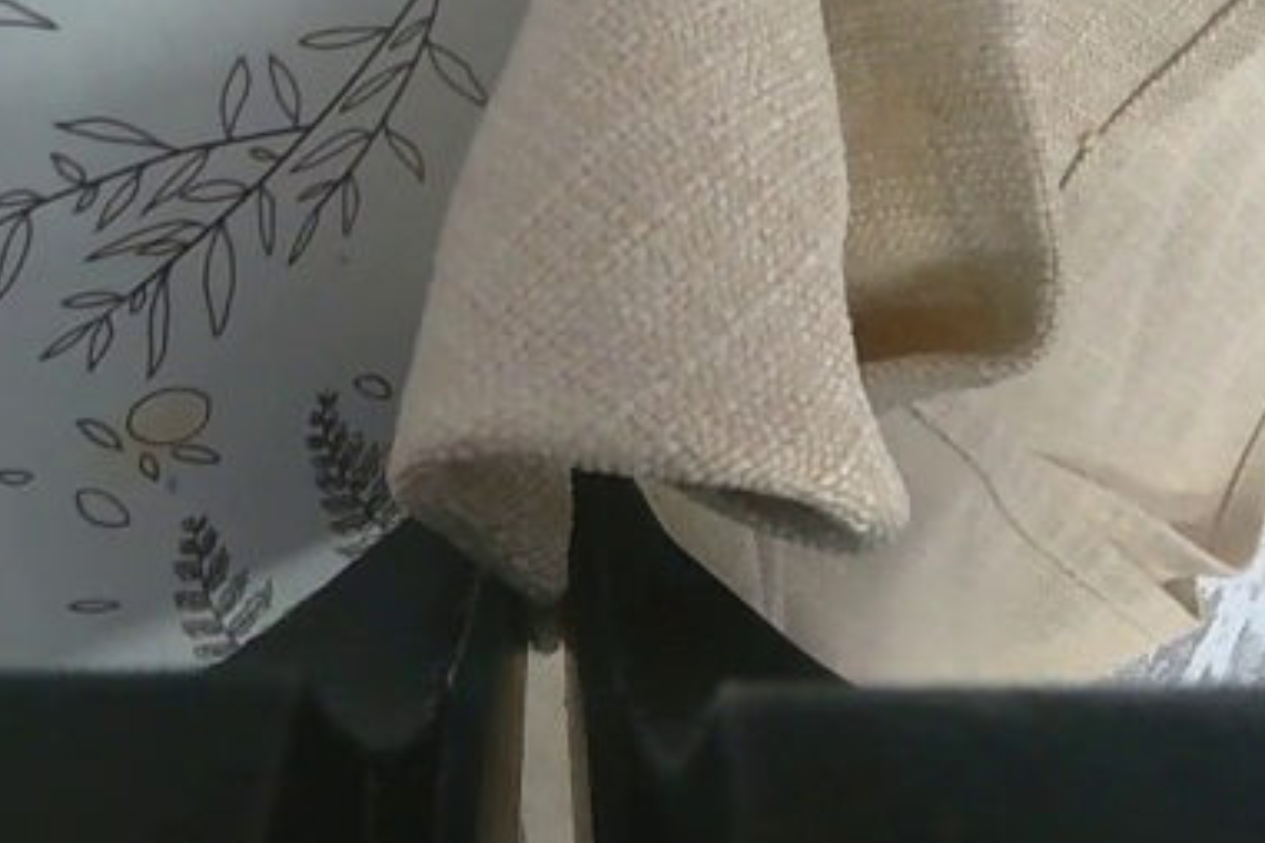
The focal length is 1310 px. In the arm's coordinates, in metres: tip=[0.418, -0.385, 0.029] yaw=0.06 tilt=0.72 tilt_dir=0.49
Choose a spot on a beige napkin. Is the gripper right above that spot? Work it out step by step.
Beige napkin: at (1040, 247)
Going straight down, the gripper lands at: (515, 427)
Error right in the picture ≈ 0.032 m
Error up in the picture ≈ 0.033 m
Picture right, in the arm's axes = (cos(yaw), sin(yaw)) = (cos(0.06), sin(0.06)) = (0.998, 0.060)
Picture up, in the arm's axes = (-sin(yaw), cos(yaw)) = (-0.060, 0.998)
Move = error right * picture right + error up * picture up = 0.032 * (0.998, 0.060) + 0.033 * (-0.060, 0.998) = (0.030, 0.035) m
Goal = tip + move = (0.418, -0.385) + (0.030, 0.035) = (0.448, -0.350) m
Length of the move = sqrt(0.030^2 + 0.035^2) = 0.046 m
Lined up (within 0.02 m)? 0.046 >= 0.02, so no
